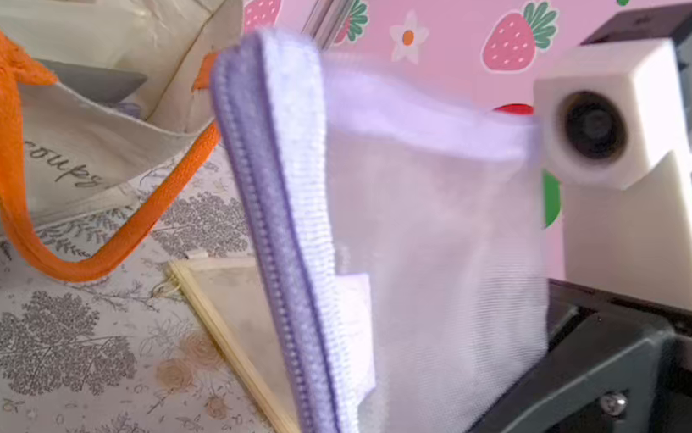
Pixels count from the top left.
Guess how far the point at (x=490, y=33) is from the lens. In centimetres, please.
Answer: The camera is 75.7 centimetres from the point at (x=490, y=33).
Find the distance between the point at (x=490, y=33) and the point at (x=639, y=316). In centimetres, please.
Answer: 64.6 centimetres
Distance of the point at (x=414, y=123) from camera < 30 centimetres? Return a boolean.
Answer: true
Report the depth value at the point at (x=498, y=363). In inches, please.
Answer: The point at (x=498, y=363) sits about 5.3 inches away.
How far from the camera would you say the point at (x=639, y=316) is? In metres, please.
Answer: I'd say 0.162 metres.
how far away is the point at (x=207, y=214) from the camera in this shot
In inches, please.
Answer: Roughly 24.2 inches.
